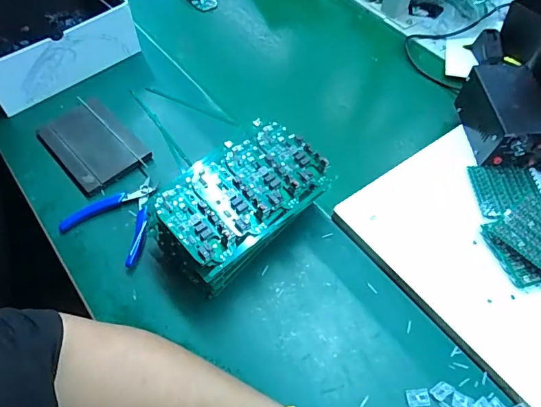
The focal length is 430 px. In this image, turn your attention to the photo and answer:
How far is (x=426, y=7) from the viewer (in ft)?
2.803

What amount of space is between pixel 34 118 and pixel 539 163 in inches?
28.40

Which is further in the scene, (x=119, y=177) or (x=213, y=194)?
(x=119, y=177)

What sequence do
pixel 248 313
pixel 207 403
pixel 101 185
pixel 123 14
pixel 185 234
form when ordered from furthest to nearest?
pixel 123 14 > pixel 101 185 > pixel 248 313 > pixel 185 234 > pixel 207 403

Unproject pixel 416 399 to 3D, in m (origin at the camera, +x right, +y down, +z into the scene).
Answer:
(0.146, 0.197, 0.428)

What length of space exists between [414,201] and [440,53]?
1.266 ft

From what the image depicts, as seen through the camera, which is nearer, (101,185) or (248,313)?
(248,313)

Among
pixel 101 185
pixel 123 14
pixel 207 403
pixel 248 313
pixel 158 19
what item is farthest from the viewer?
pixel 158 19

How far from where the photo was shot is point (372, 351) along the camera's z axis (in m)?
0.457

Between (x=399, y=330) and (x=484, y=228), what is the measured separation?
0.569 ft

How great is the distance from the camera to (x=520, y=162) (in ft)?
1.922

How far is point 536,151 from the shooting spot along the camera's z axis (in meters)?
0.571

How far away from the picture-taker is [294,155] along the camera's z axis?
497 millimetres

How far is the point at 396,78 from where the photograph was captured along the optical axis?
3.070 feet

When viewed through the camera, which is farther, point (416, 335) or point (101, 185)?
point (101, 185)

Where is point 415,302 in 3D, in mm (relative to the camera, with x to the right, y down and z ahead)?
(167, 114, 491)

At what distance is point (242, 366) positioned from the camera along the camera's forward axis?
449mm

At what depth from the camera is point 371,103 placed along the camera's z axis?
1032mm

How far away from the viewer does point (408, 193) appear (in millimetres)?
552

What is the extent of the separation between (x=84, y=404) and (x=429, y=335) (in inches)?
13.77

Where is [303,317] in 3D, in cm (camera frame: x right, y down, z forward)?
(3.7, 12.8, 47.6)

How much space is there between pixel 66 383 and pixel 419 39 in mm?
780

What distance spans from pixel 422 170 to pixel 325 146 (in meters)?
0.560
